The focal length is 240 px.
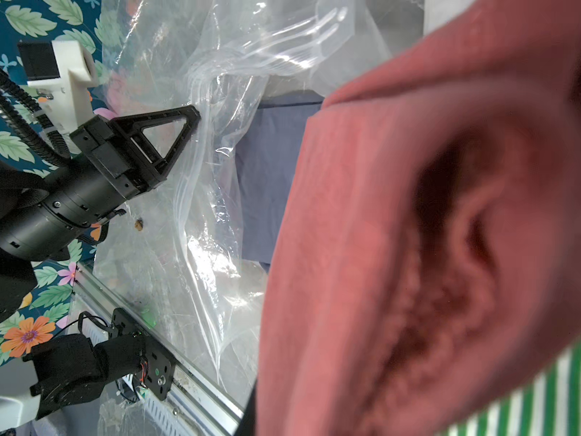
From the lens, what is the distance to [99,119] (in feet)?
0.639

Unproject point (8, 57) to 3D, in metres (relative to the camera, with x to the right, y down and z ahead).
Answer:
(-0.537, -0.284, 0.435)

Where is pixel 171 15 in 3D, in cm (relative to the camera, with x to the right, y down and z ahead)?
(-23.4, -37.0, 46.0)

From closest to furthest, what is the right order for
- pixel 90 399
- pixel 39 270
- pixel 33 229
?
pixel 33 229
pixel 90 399
pixel 39 270

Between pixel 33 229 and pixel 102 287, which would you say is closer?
pixel 33 229

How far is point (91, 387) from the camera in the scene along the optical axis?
1.119 ft

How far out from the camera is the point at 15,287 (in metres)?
0.202

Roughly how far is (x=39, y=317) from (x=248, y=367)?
1.979 ft

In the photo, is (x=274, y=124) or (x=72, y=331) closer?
(x=274, y=124)

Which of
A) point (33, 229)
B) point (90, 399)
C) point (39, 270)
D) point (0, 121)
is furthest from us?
point (39, 270)

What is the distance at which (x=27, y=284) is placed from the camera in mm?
209

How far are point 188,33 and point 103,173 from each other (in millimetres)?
362

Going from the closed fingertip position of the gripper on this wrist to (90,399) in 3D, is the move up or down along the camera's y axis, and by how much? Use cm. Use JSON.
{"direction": "down", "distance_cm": 19.8}

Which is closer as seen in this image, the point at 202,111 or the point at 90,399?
the point at 202,111

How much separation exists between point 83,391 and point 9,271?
0.232 m

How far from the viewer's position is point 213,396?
8.6 centimetres

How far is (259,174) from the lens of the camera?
27.1 cm

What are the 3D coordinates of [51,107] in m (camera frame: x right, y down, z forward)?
(-0.212, -0.092, 0.205)

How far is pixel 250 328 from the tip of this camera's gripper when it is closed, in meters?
0.251

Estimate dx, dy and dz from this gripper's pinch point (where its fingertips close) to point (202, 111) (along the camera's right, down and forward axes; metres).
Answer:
(-0.089, -0.155, 0.157)

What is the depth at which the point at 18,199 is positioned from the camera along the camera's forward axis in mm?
191

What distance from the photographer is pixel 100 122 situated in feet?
0.639

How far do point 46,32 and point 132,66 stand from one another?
0.514 feet

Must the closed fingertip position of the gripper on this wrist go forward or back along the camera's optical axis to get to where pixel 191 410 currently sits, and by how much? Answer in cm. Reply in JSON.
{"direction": "back", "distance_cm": 2.6}

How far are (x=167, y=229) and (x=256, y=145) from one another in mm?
257

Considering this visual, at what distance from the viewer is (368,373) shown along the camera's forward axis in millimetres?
76

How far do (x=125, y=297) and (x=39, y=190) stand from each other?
0.359 metres
